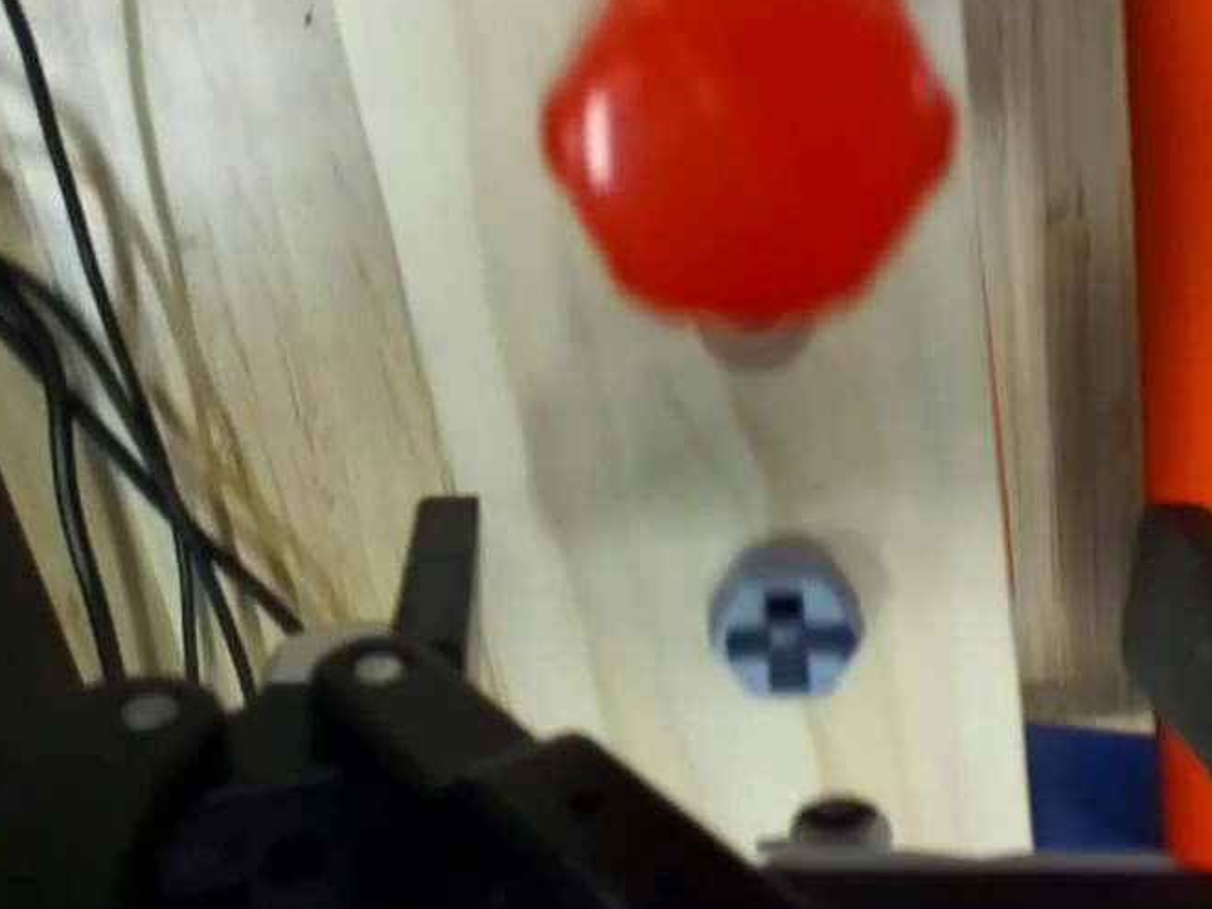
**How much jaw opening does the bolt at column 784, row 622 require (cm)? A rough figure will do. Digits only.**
2

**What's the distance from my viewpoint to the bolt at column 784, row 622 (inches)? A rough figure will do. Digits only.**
7

